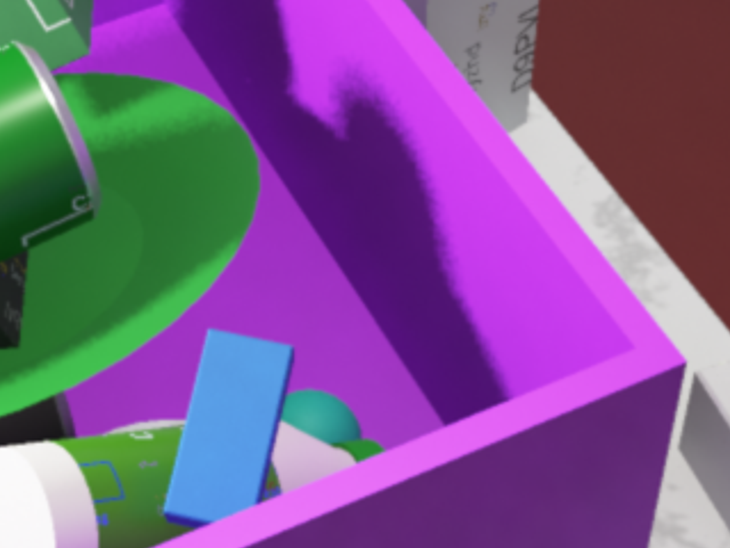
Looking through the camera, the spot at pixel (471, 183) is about 0.657 m away.
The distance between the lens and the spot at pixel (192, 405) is 0.602 m.
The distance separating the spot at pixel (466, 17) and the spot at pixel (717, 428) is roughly 0.195 m.
